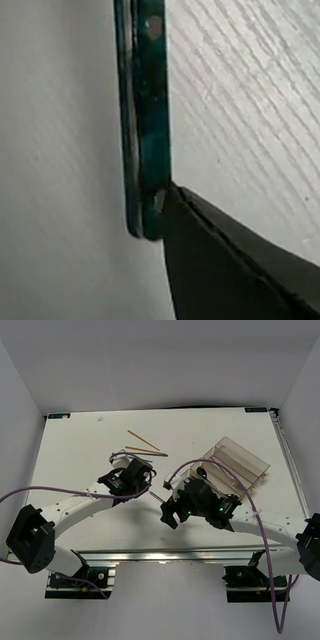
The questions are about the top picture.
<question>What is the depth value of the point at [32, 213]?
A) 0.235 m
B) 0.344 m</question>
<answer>A</answer>
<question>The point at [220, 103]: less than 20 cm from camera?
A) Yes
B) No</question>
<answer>B</answer>
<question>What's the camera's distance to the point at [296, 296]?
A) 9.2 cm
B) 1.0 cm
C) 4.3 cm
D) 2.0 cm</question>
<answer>A</answer>
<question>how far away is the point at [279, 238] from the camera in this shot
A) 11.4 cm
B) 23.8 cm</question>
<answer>B</answer>
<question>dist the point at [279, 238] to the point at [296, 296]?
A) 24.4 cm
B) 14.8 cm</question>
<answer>B</answer>
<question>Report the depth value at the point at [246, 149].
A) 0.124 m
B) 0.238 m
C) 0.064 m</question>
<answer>B</answer>
